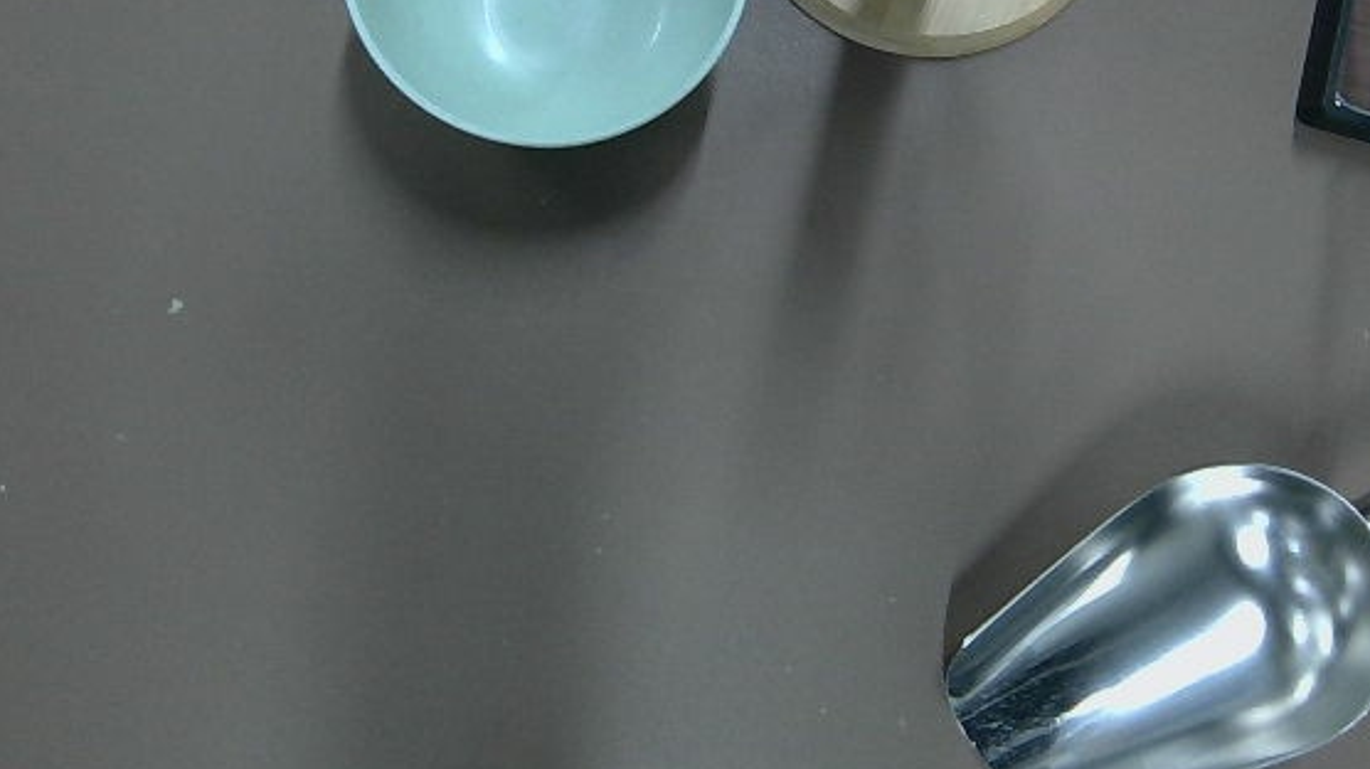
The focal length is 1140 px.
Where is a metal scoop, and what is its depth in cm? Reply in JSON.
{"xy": [1218, 629], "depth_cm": 39.0}
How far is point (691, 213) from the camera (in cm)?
41.9
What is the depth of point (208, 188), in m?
0.41
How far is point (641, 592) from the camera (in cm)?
39.9
